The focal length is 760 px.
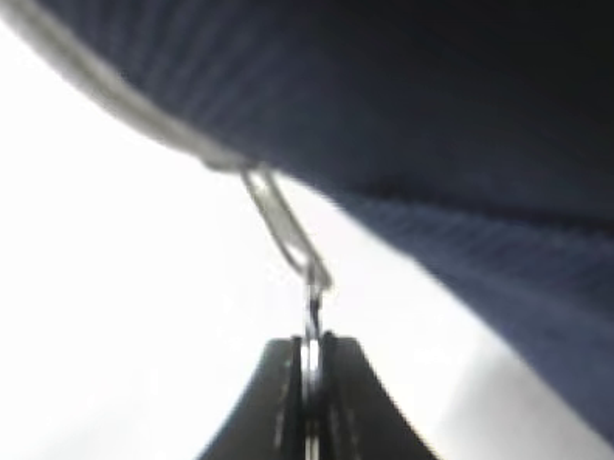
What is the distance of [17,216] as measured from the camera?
271mm

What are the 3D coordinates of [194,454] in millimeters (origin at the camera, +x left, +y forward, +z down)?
(30, 202, 59)

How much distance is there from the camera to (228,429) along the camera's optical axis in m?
0.090

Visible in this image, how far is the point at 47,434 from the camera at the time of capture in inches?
8.98

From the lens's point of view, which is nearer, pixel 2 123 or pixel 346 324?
pixel 346 324

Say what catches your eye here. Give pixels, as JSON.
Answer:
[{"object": "bag", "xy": [534, 121]}]

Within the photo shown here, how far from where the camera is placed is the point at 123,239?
243 millimetres

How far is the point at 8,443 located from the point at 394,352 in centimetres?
12.7

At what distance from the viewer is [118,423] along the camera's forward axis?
0.217 m

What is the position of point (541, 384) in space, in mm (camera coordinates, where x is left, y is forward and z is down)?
(-51, 165, 34)

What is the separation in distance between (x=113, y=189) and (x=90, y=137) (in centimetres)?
2.7

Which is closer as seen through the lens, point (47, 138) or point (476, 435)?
point (476, 435)

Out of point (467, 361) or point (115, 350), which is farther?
point (115, 350)

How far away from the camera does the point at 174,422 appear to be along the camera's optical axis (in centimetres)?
20.9

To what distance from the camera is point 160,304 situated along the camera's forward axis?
8.91 inches

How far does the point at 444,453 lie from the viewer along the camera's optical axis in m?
0.170

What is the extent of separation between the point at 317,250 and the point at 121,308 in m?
0.067

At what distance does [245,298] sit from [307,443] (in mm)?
111
